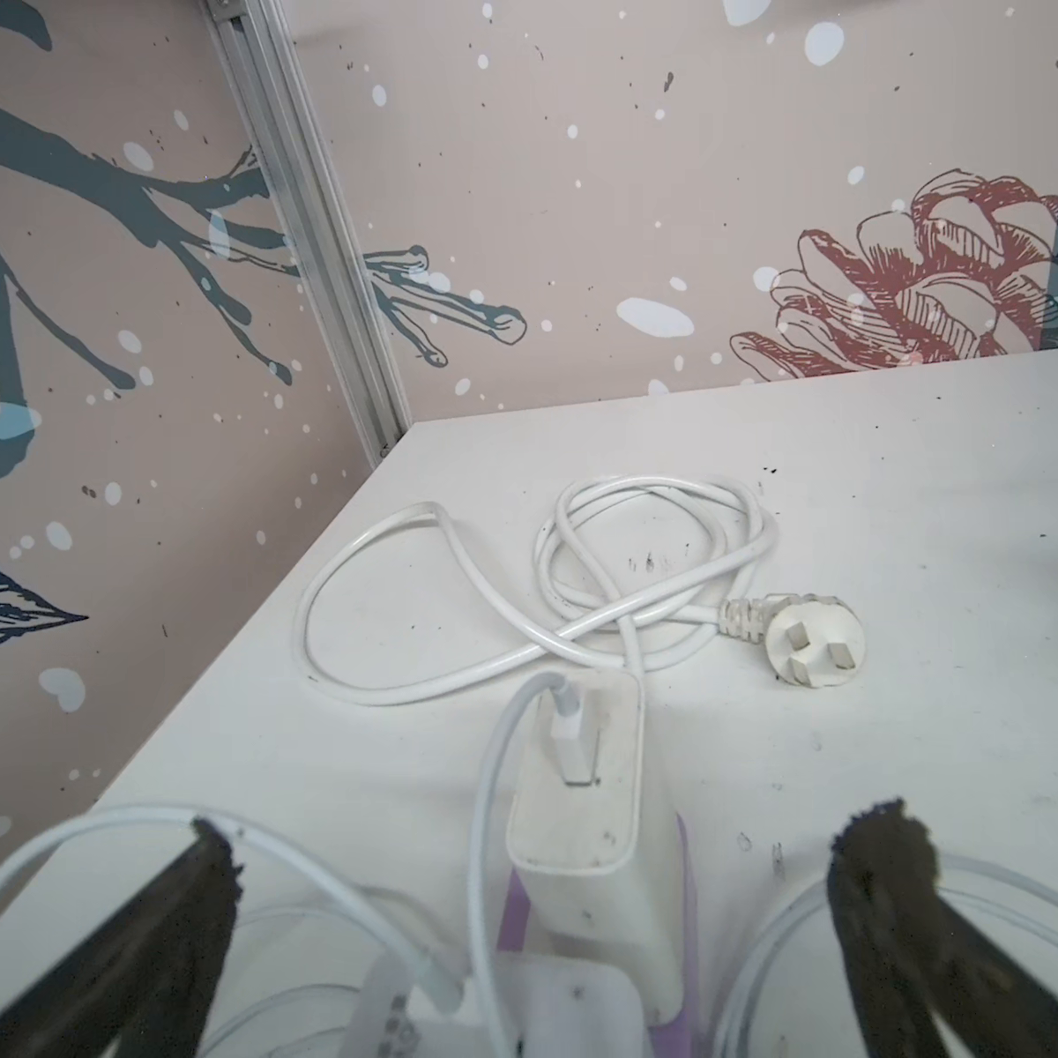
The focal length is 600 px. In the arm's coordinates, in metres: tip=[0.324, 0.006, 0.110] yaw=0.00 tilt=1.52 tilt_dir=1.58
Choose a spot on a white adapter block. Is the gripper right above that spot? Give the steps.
White adapter block: at (585, 805)
Going straight down, the gripper lands at: (547, 941)
Error right in the picture ≈ 0.010 m
Error up in the picture ≈ 0.017 m
Picture right, in the arm's axes = (cos(yaw), sin(yaw)) = (cos(0.00), sin(0.00)) = (1.000, 0.000)
Picture up, in the arm's axes = (-sin(yaw), cos(yaw)) = (0.000, 1.000)
Move = error right · picture right + error up · picture up = 0.010 · (1.000, 0.000) + 0.017 · (0.000, 1.000) = (0.010, 0.017) m
Target = tip + move = (0.324, 0.006) + (0.010, 0.017) = (0.334, 0.023) m
Distance to move = √(0.010² + 0.017²) = 0.01972 m
Lined up (within 0.02 m)? 0.01972 < 0.02, so yes
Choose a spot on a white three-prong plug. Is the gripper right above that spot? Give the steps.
White three-prong plug: at (815, 642)
Going straight down, the gripper lands at: (547, 941)
Error right in the picture ≈ 0.098 m
Error up in the picture ≈ 0.116 m
Picture right, in the arm's axes = (cos(yaw), sin(yaw)) = (cos(0.00), sin(0.00)) = (1.000, 0.000)
Picture up, in the arm's axes = (-sin(yaw), cos(yaw)) = (0.000, 1.000)
Move = error right · picture right + error up · picture up = 0.098 · (1.000, 0.000) + 0.116 · (0.000, 1.000) = (0.098, 0.116) m
Target = tip + move = (0.324, 0.006) + (0.098, 0.116) = (0.422, 0.122) m
Distance to move = √(0.098² + 0.116²) = 0.152 m
Lined up (within 0.02 m)? 0.152 ≥ 0.02, so no
